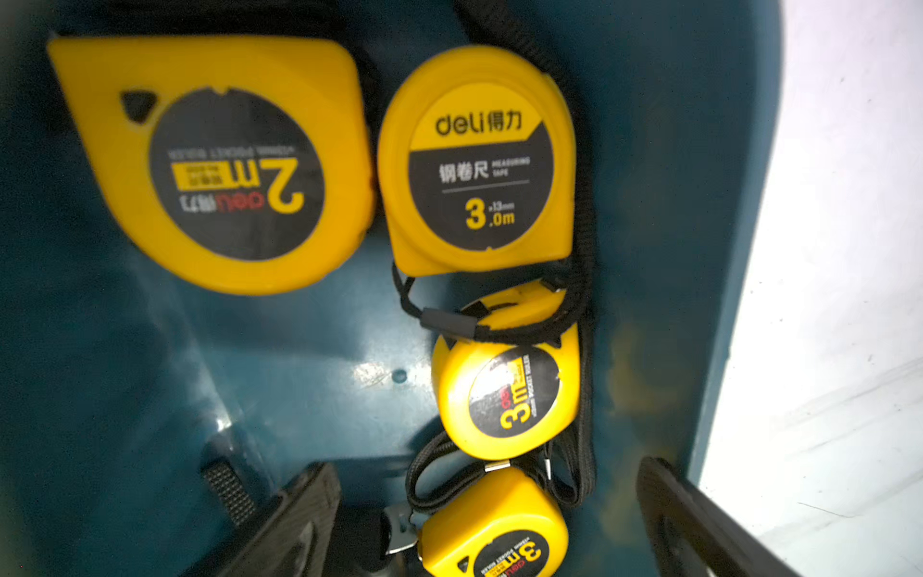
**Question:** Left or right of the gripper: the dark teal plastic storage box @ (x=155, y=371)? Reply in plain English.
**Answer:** Left, that's it.

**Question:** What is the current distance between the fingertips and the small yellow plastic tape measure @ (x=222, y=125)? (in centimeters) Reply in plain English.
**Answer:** I estimate 10.3 centimetres.

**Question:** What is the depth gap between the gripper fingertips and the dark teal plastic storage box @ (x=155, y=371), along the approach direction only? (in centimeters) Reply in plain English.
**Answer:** Around 1.8 centimetres forward.

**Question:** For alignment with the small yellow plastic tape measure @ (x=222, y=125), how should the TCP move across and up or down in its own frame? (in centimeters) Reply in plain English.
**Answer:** You'd move 5.4 centimetres left and 8.6 centimetres up.

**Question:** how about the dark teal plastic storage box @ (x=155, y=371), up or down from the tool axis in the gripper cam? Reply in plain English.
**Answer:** Move the hand up.

